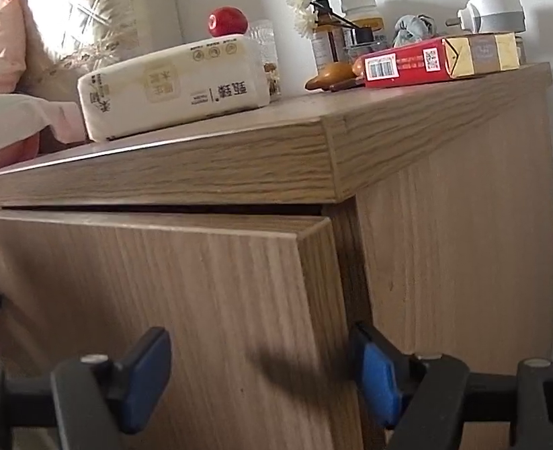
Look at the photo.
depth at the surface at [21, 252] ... 11 in
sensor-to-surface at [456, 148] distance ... 9 in
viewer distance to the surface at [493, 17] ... 17 in
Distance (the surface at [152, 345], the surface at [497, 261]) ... 10 in
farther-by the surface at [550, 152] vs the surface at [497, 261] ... 8 in
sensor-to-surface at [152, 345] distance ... 5 in
